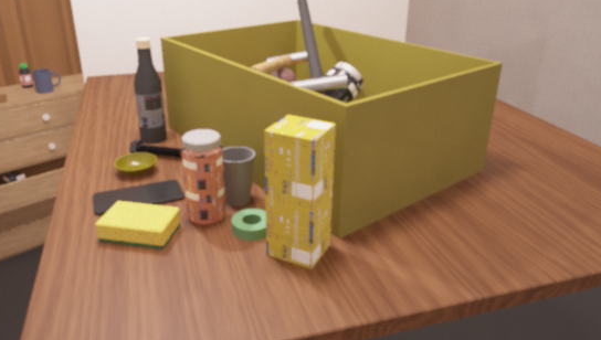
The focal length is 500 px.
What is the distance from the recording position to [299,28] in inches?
52.15

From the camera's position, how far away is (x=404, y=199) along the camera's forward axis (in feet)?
2.871

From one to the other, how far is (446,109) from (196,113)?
1.705 ft

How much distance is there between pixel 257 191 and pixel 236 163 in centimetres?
11.2

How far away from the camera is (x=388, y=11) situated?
1.833m

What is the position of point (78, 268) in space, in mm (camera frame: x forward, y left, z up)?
(712, 318, -142)

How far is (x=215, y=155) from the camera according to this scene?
0.771m

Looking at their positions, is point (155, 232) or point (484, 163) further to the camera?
point (484, 163)

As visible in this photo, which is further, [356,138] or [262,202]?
[262,202]

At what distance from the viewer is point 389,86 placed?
1.140m

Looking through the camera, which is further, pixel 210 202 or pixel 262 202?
pixel 262 202

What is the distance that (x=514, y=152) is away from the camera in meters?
1.101

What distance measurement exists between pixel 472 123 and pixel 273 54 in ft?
1.941

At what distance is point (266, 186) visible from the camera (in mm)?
698

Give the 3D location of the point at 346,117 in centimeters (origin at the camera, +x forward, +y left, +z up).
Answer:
(70.4, -6.4, 7.4)

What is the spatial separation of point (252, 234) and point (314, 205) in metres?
0.146

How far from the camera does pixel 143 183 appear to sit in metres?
0.945
